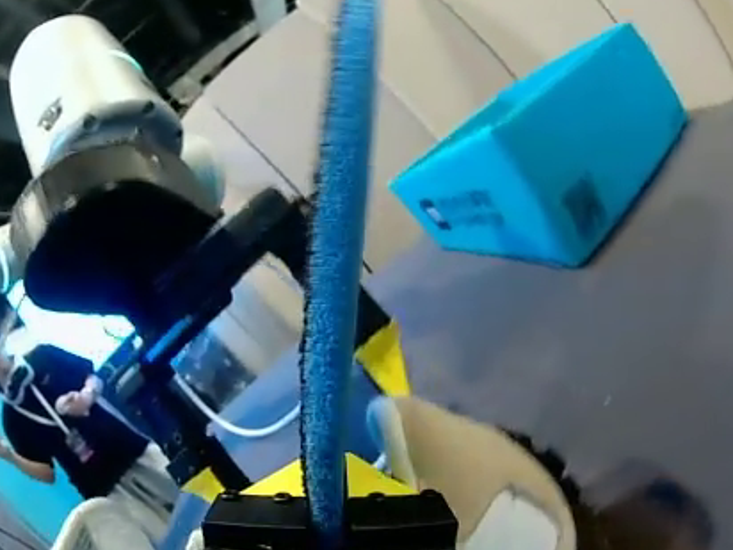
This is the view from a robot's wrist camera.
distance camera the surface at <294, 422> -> 18.6 in
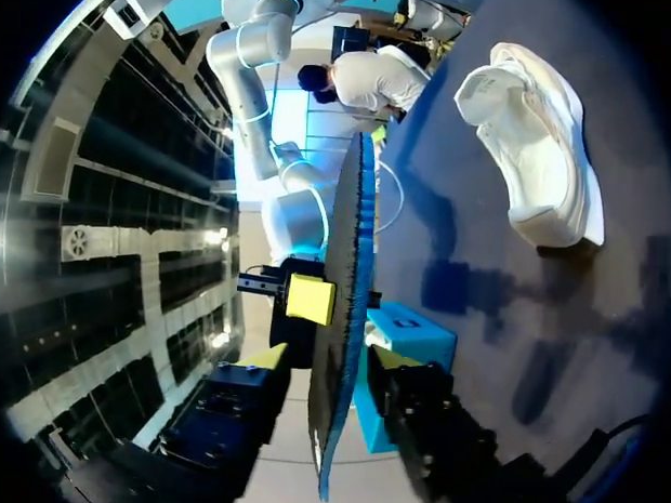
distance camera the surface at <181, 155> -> 150.4 in
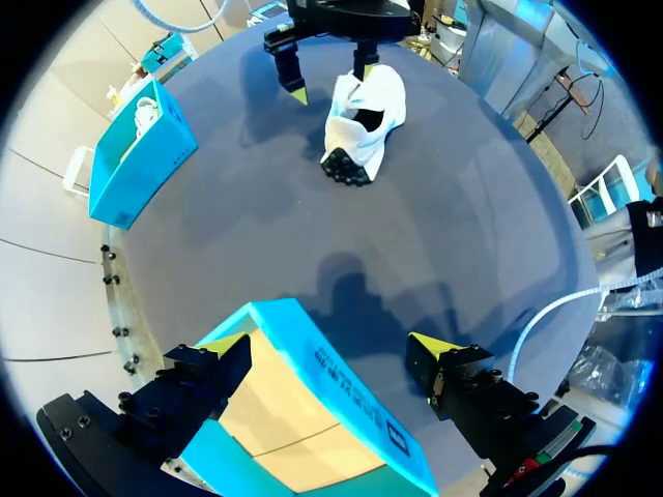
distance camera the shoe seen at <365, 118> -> 11.9 in
